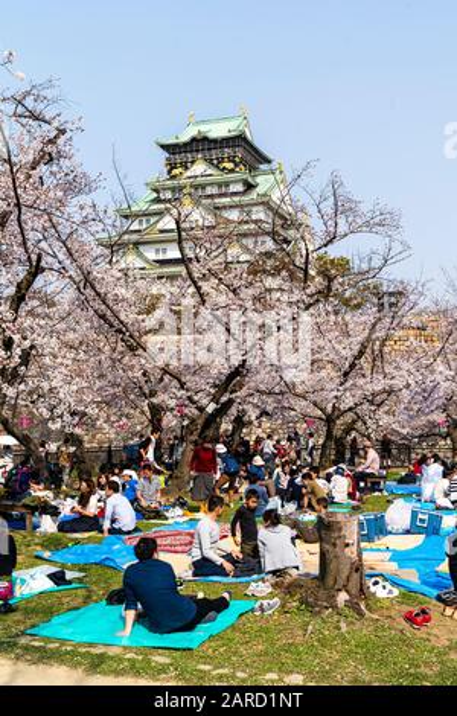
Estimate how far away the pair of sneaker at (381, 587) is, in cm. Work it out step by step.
Opposite edges: (368, 579), (394, 597)
True span across the view ≈ 36.7 cm
Span in pixels = √((394 - 368)² + (597 - 579)²) = 32 px
Focal length ≈ 730 px
Distance from the camera = focal length × true span / span in pixels = 730 × 36.7 / 32 = 837.2 cm
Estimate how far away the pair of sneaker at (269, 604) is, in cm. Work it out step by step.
Opposite edges: (254, 609), (280, 603)
True span across the view ≈ 30.0 cm
Span in pixels = √((280 - 254)² + (609 - 603)²) = 27 px
Distance from the camera = focal length × true span / span in pixels = 730 × 30.0 / 27 = 811.1 cm
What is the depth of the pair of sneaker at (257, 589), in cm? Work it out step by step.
Opposite edges: (245, 591), (272, 591)
True span across the view ≈ 32.6 cm
Span in pixels = 272 - 245 = 27 px
Distance from the camera = focal length × true span / span in pixels = 730 × 32.6 / 27 = 881.4 cm
